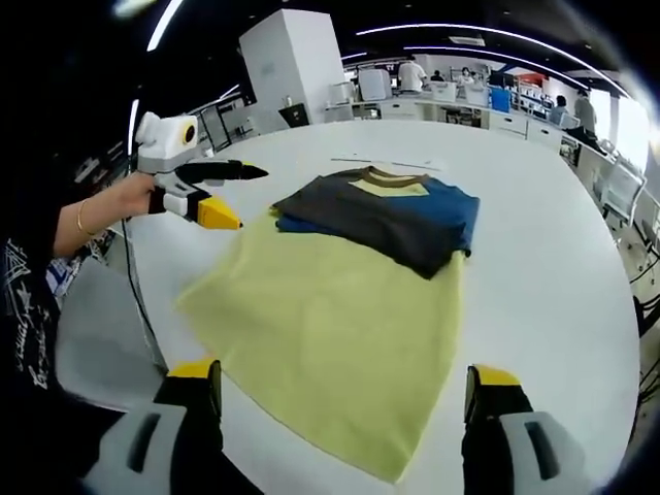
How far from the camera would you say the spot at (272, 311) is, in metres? Approximately 0.230 metres.
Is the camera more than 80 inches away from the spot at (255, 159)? No.
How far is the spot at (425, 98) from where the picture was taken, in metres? It's about 1.696 metres away.
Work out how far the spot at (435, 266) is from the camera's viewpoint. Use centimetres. Around 22.1 centimetres.
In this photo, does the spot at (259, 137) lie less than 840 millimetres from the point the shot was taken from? No.
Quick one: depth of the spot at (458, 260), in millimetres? Maybe 216 millimetres.
